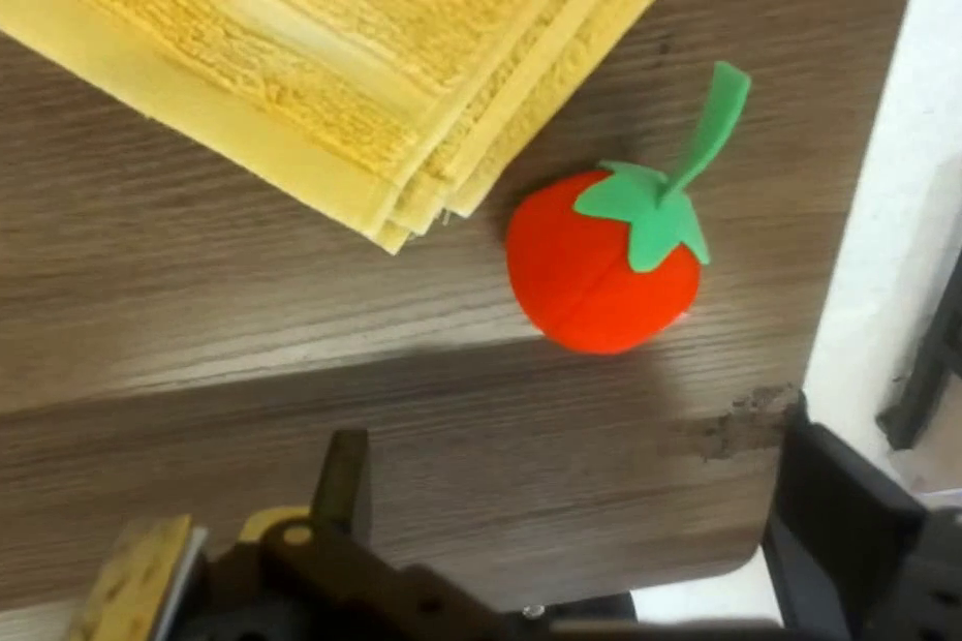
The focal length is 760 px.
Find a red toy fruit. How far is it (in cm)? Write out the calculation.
Location: (579, 273)
Edge pixels: (612, 160), (699, 283)
Apparent size = sqrt((699 - 612)**2 + (283 - 160)**2) = 151 px
Real size ~ 4.2 cm
Depth = focal length * real size / apparent size = 760 * 4.2 / 151 = 21.1 cm
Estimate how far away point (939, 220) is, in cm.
109.1
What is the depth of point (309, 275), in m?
0.227
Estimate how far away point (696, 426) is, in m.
0.286
